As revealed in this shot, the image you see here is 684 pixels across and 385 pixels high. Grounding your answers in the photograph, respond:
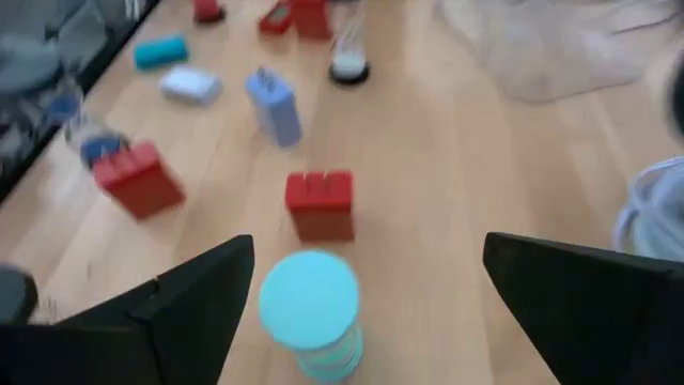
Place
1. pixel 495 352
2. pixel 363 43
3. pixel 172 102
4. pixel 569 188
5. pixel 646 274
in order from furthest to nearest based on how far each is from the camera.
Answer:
pixel 363 43, pixel 172 102, pixel 569 188, pixel 495 352, pixel 646 274

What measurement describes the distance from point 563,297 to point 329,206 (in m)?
0.17

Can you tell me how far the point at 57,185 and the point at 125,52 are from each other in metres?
0.22

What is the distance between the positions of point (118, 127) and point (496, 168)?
0.38 meters

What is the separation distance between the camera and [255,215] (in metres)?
0.29

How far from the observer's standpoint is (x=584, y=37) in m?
0.40

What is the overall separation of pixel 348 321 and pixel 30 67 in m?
0.31

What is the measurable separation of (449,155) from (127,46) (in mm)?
447

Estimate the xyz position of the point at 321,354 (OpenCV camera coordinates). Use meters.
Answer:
(-0.009, 0.069, 0.147)

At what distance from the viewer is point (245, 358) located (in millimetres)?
225

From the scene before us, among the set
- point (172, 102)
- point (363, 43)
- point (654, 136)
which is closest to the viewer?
point (654, 136)

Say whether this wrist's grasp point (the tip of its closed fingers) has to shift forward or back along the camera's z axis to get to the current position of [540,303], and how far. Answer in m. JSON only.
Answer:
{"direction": "back", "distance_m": 0.027}

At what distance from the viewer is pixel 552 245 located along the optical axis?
8.3cm

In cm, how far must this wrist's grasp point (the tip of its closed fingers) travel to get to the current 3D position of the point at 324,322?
5.0

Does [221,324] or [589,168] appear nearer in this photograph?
[221,324]

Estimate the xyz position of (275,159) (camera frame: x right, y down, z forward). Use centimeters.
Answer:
(-6.2, -3.1, 32.5)

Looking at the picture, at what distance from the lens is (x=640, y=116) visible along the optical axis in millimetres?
322

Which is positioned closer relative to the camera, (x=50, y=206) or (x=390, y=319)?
(x=390, y=319)

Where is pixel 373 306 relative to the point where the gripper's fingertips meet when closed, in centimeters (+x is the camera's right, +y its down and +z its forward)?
(1.1, 6.0, 13.0)

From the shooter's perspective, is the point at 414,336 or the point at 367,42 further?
the point at 367,42

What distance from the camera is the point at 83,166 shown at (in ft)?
1.11

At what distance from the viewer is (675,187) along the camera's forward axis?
240 mm

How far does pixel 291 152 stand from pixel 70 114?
0.622 ft

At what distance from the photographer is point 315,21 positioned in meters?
0.42

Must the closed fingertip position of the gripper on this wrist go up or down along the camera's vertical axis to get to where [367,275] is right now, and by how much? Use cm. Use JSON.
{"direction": "down", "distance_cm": 4.2}

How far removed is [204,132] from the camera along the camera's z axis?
0.35 m

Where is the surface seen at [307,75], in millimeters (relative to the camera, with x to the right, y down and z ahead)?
(-40, -135, 397)
